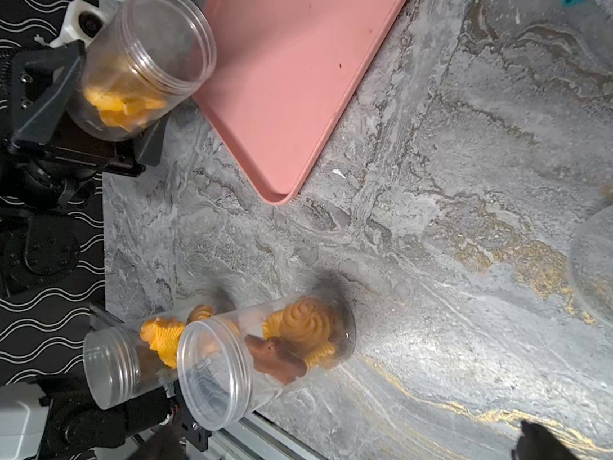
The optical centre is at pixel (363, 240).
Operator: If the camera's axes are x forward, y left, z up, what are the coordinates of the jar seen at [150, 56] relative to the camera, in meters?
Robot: (0.257, 0.138, 0.113)
